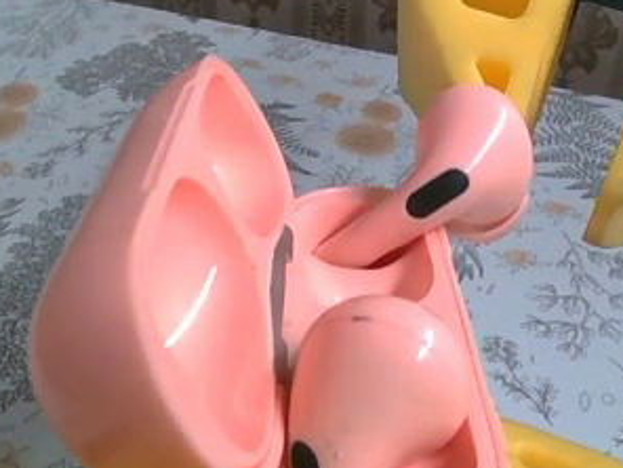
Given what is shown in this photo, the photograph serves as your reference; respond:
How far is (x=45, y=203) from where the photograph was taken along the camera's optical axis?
1.528 ft

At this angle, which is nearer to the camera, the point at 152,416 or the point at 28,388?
the point at 152,416

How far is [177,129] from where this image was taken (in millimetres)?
70

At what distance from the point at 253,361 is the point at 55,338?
1.6cm

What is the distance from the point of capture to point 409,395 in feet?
0.211

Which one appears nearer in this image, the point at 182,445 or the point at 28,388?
the point at 182,445

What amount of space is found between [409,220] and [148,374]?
40 millimetres

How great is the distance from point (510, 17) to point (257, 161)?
0.059m

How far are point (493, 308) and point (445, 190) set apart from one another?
1.100 feet

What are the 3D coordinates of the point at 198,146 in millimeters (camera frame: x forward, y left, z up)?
(72, 10, 8)

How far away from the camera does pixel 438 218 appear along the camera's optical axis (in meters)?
0.092

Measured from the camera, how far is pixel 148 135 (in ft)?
0.231

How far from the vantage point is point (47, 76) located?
585 millimetres

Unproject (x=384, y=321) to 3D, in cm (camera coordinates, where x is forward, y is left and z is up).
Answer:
(6.5, -0.6, -0.7)

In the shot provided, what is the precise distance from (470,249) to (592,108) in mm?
210

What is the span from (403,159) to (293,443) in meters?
0.463

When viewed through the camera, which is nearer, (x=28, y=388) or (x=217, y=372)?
(x=217, y=372)

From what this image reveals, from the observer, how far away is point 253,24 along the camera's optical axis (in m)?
0.744

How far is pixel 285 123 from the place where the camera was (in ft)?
1.807

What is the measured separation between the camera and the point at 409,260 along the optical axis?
0.287 ft

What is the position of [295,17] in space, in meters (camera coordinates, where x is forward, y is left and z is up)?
(0.725, 0.014, 0.194)
